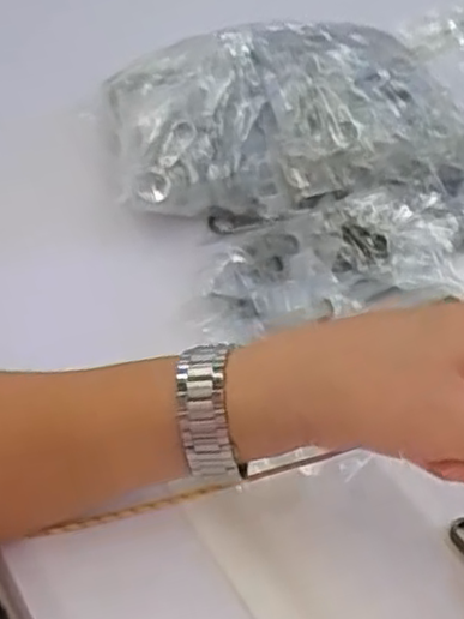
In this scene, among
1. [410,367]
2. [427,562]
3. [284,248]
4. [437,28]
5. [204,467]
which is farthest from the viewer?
[437,28]

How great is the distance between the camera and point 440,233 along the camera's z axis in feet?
1.694

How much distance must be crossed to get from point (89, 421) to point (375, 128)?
0.291 metres

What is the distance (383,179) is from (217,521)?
0.836 ft

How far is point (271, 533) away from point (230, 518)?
0.070 feet

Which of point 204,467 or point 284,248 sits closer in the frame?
point 204,467

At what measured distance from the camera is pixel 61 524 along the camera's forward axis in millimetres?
397

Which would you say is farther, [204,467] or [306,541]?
[306,541]

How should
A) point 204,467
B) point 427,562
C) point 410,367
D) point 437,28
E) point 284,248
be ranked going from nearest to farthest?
point 410,367
point 204,467
point 427,562
point 284,248
point 437,28

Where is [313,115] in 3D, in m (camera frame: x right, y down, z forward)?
(0.054, -0.127, 0.546)

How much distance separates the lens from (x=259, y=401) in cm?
34.2

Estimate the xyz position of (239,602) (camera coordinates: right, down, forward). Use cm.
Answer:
(0.3, 13.7, 38.3)

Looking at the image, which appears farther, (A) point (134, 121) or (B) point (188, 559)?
(A) point (134, 121)

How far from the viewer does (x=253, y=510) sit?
0.413m

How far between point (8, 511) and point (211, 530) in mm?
97

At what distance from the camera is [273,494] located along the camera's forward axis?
41.9cm

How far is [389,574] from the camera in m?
0.397

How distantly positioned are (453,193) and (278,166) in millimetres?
114

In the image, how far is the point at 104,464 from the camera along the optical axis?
370 millimetres

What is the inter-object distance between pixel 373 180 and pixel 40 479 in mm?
296

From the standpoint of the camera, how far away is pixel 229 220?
1.820 ft

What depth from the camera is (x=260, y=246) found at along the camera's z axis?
51.4 centimetres

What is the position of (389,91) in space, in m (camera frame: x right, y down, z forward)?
(0.103, -0.143, 0.546)
